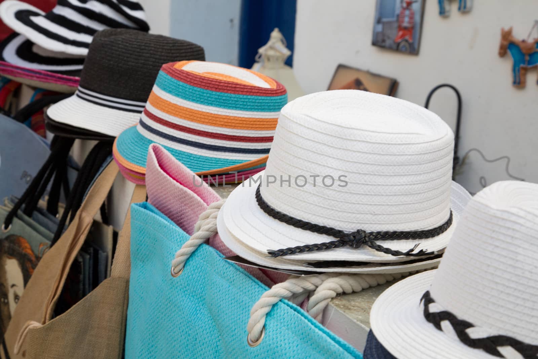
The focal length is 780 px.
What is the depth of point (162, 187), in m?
0.84
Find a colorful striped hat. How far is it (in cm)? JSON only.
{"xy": [205, 119], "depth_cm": 92.4}
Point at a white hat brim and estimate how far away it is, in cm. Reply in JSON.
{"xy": [290, 236], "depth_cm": 70.0}
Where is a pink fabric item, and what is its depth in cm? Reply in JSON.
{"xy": [188, 202], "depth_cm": 81.7}
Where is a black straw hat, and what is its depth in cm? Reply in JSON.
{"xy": [120, 78], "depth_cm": 110.8}
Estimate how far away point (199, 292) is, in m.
0.75
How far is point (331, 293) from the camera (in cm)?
67.7
